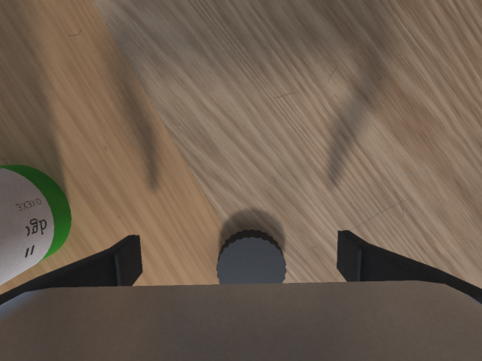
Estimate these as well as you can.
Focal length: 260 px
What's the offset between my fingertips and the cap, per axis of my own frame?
Right by 0.3 in, down by 0.6 in, forward by 0.8 in

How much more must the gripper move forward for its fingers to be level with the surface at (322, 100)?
1.3 in

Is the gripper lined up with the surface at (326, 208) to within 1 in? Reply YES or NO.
NO

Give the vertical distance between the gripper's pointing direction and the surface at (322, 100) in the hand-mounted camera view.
Up by 3.1 in

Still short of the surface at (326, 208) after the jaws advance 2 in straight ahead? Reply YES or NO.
NO

